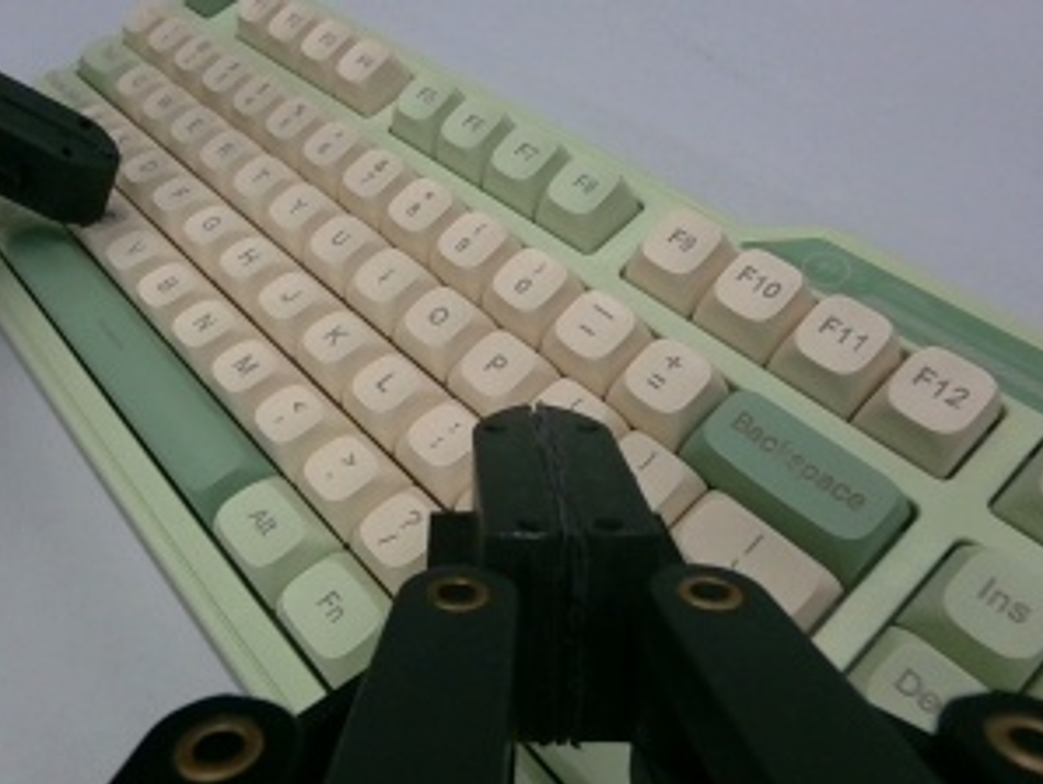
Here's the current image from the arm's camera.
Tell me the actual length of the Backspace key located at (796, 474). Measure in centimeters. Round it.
I'd guess 4 centimeters.

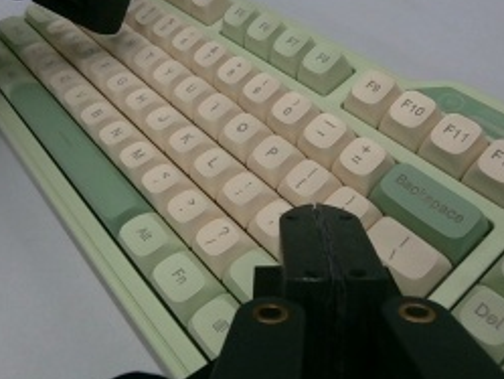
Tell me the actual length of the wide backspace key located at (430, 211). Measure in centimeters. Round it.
I'd guess 4 centimeters.

